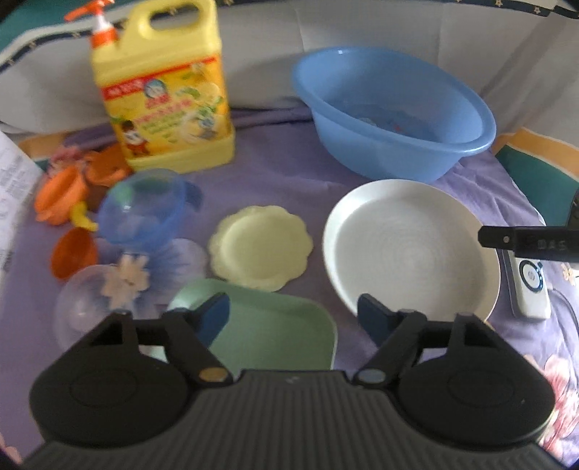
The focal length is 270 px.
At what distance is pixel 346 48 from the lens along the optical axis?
343 millimetres

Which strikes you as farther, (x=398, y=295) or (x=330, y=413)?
(x=398, y=295)

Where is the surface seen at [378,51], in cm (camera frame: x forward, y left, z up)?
(34.4, -13.9, 29.0)

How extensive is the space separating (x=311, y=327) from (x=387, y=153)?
7.17 inches

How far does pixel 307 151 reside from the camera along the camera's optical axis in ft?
1.145

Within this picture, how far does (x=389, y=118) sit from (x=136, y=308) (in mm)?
439

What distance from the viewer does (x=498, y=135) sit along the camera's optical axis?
0.413 metres

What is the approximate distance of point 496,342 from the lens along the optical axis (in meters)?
0.066

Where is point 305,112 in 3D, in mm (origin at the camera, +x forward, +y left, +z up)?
(390, -22, 187)

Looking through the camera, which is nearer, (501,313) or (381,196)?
(501,313)

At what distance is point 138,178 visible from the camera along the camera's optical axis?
27.0cm

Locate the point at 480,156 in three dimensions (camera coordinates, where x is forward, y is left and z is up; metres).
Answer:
(0.359, -0.318, 0.127)

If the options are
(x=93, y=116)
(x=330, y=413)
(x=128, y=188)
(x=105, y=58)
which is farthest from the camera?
(x=93, y=116)

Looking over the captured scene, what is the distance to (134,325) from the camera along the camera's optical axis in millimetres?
81

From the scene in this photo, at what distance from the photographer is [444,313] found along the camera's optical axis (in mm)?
210

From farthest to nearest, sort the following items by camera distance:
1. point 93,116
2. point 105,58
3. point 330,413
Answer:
1. point 93,116
2. point 105,58
3. point 330,413

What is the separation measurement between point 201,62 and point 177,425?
0.288 m

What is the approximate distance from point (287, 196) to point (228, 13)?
0.992 ft

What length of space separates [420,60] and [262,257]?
0.396 m

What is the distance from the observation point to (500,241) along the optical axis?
160 mm

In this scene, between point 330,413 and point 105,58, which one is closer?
point 330,413

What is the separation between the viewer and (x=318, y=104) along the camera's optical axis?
0.245 metres

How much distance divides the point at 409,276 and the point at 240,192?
20.4 centimetres
